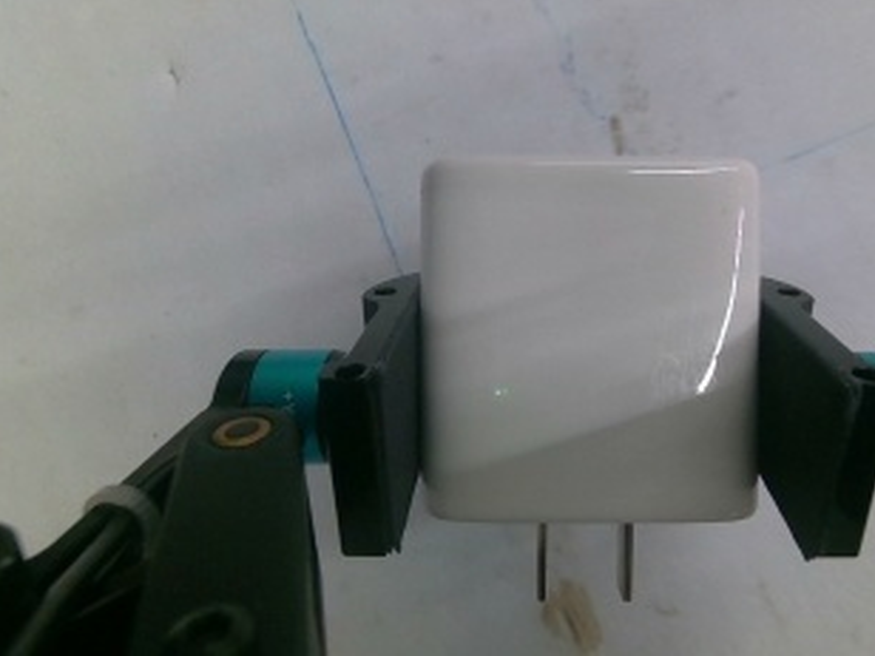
1. 100 mm: is the white square plug adapter wider than that? Return a boolean.
false
